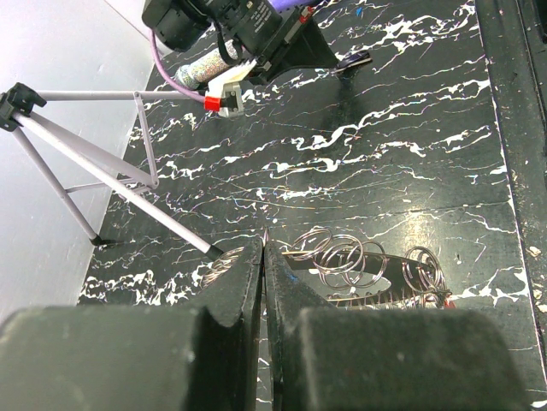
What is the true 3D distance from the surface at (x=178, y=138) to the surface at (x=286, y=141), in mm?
275 millimeters
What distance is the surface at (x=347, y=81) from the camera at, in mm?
466 millimeters
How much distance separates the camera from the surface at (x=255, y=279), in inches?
4.1 inches
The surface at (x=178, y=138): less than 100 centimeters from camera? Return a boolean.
true
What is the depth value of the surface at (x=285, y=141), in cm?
48.9 centimeters
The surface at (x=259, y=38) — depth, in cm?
38.4 centimeters
